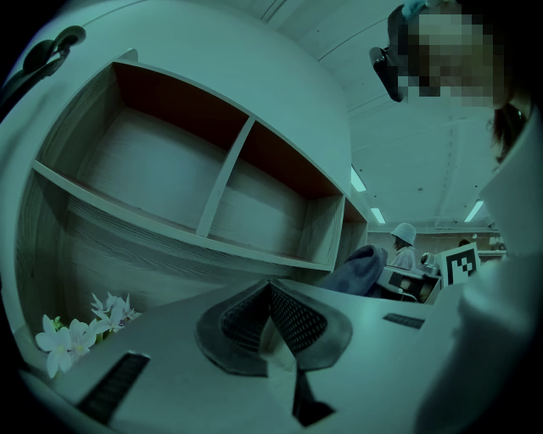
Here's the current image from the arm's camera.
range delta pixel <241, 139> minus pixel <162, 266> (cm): -3
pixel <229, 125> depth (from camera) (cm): 21
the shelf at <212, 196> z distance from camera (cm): 15
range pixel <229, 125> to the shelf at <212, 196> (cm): 16
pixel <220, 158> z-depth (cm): 29
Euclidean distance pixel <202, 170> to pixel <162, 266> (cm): 22
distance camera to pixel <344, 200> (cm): 34
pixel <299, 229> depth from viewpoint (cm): 42
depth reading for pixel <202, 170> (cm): 26
